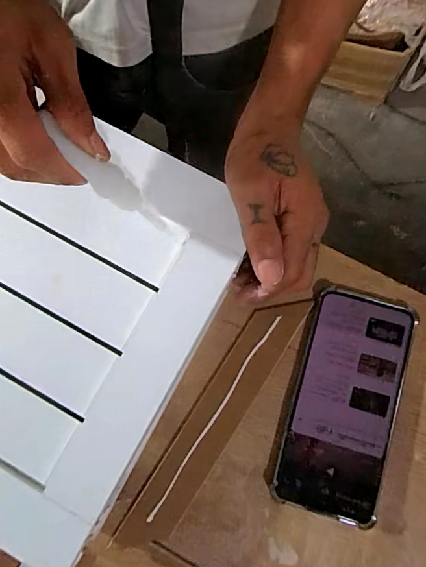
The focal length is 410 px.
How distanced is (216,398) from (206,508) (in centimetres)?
8.1

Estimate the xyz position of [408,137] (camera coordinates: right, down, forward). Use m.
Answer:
(0.646, -0.485, 1.353)

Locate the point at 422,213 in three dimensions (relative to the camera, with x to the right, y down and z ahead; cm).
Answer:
(68.9, -23.2, 134.4)

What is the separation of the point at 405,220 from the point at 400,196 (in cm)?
8.2

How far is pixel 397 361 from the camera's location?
12.36 inches

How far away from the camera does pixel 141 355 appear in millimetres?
269

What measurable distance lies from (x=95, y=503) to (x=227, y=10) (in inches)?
15.18

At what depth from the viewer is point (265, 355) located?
0.320 meters

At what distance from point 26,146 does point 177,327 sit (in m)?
0.137

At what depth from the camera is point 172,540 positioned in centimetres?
30.3

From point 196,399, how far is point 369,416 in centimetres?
13.1

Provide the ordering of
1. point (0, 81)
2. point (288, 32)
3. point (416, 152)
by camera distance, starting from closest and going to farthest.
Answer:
point (0, 81)
point (288, 32)
point (416, 152)

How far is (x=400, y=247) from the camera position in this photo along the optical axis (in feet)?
4.441

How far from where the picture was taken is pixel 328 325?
0.318 metres

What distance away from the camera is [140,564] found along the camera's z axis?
0.991ft

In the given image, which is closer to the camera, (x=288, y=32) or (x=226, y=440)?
(x=288, y=32)

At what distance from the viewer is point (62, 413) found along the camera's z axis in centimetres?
26.6

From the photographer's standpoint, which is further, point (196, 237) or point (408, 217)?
point (408, 217)

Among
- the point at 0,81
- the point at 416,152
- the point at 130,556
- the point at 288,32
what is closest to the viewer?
the point at 0,81

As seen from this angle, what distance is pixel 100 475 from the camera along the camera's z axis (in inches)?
10.14

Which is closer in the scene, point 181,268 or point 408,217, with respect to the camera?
point 181,268

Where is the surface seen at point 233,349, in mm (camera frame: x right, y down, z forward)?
(16, 53, 326)

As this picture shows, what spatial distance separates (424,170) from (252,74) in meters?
1.136
